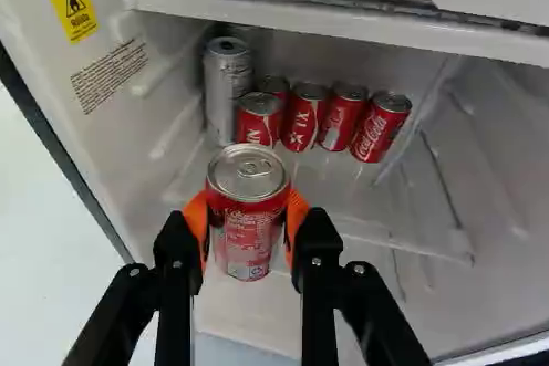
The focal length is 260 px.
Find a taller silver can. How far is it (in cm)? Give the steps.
Location: (228, 66)
Edges: (205, 92), (249, 90)
Size in pixels = √((249 − 205)² + (92 − 90)²) = 44 px
Real size ≈ 6.1 cm
Depth = focal length × real size / size in pixels = 260 × 6.1 / 44 = 36.0 cm
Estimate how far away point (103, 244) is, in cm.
70.1
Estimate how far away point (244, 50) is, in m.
0.34
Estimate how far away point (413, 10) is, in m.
0.17
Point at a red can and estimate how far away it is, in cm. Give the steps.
Location: (387, 112)
Edges: (362, 161), (396, 94)
Size in pixels = √((396 − 362)² + (161 − 94)²) = 75 px
Real size ≈ 10.7 cm
Depth = focal length × real size / size in pixels = 260 × 10.7 / 75 = 37.1 cm
